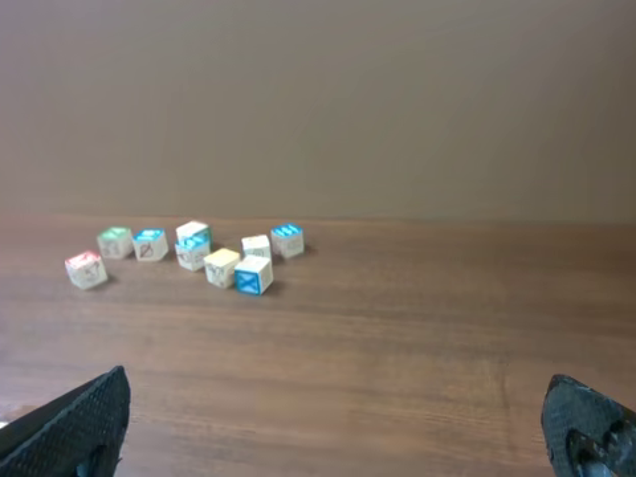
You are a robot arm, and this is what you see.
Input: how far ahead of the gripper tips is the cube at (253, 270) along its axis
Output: About 32.8 cm, forward only.
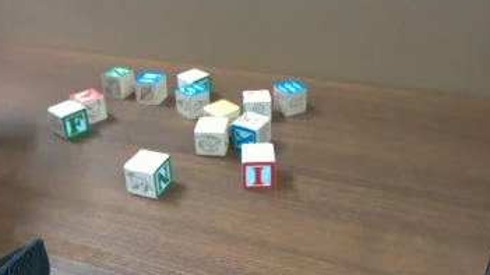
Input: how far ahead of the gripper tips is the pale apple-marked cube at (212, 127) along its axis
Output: About 33.2 cm, forward only.
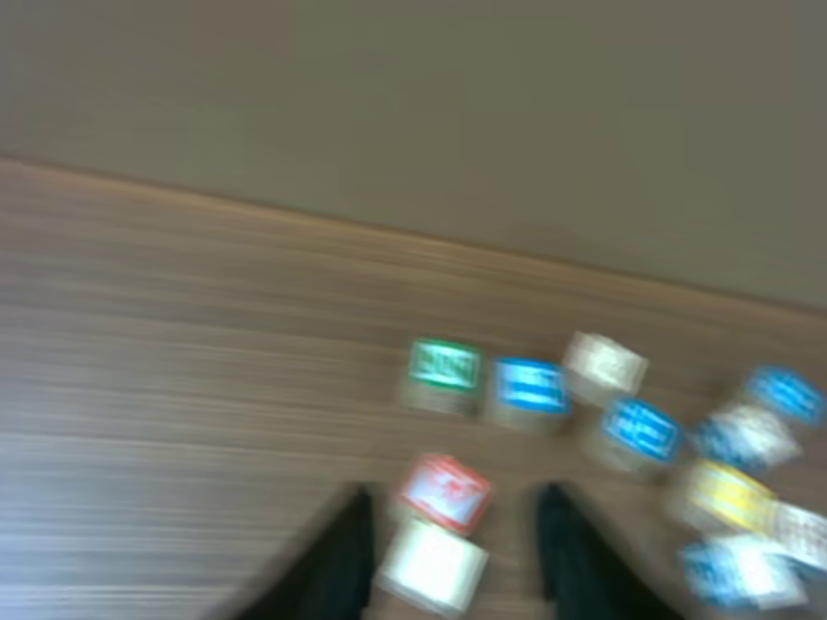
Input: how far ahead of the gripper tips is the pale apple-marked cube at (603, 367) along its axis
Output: About 22.1 cm, forward only.
